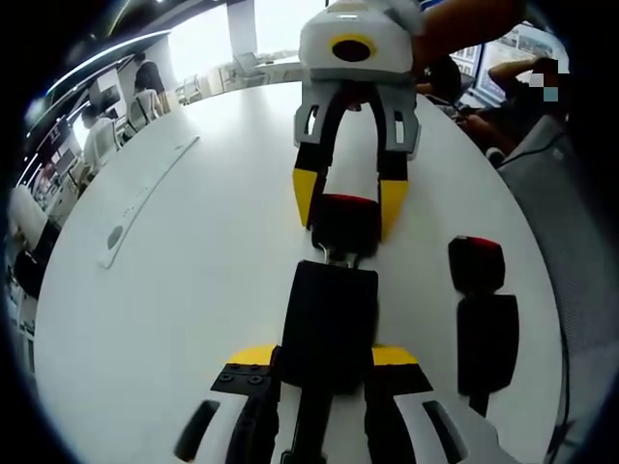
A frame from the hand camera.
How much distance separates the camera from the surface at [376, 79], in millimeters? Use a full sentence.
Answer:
The z-distance from the camera to the surface at [376, 79] is 117 millimeters.
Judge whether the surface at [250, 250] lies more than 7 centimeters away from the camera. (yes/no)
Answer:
yes
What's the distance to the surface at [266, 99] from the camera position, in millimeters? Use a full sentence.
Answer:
The surface at [266, 99] appears at a camera distance of 433 millimeters.
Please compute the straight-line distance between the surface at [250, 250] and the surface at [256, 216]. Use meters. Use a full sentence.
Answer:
The surface at [250, 250] and the surface at [256, 216] sit about 0.041 meters from each other.
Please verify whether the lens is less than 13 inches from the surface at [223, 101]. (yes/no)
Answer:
no
